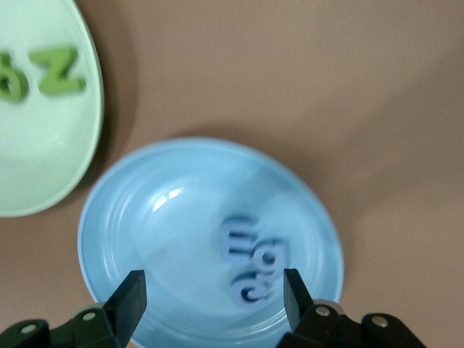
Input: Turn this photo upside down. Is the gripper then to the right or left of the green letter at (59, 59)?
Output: left
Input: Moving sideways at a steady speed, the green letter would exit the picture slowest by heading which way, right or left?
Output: right
